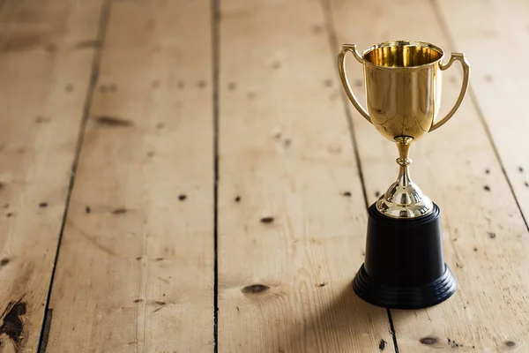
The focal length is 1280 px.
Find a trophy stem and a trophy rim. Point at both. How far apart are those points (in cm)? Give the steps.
Trophy stem: pixel (404, 189), depth ≈ 92.2 cm
Trophy rim: pixel (402, 45), depth ≈ 91.7 cm
Difference in the image plane ≈ 10.3 cm
Depth difference = 92.2 − 91.7 = 0.5 cm
Total distance = √(difference in the image plane² + depth difference²) = √(10.3² + 0.5²) = 10.3 cm
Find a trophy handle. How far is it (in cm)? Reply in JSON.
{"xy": [345, 77], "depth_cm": 92.1}
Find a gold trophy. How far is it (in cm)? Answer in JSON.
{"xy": [404, 202], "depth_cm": 92.3}
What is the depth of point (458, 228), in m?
1.05
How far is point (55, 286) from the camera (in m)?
1.00
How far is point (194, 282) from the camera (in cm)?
99.3
